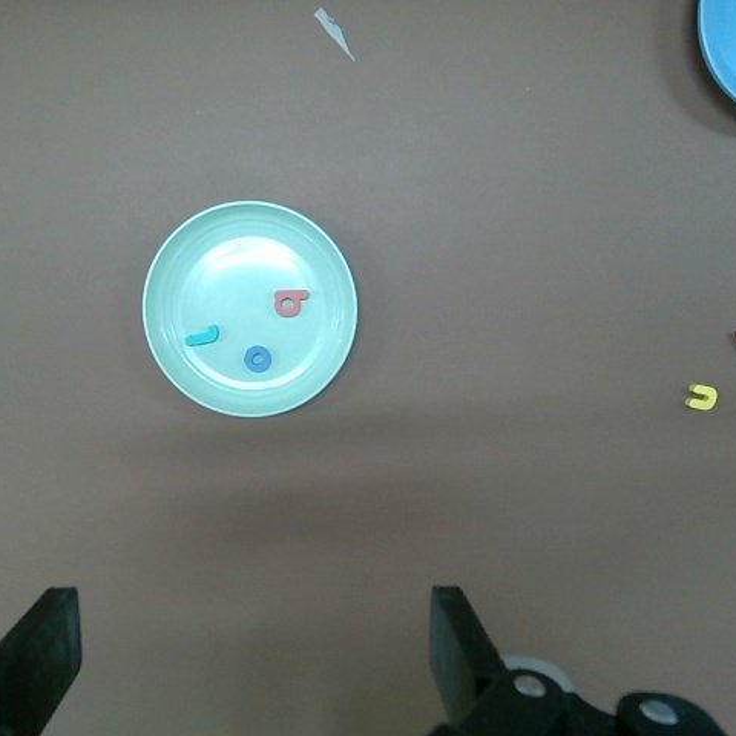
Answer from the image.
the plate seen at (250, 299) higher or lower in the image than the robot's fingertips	Higher.
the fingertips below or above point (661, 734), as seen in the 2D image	Above.
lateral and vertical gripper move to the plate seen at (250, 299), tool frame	Left: 3 cm; up: 10 cm.
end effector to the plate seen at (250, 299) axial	41 cm.
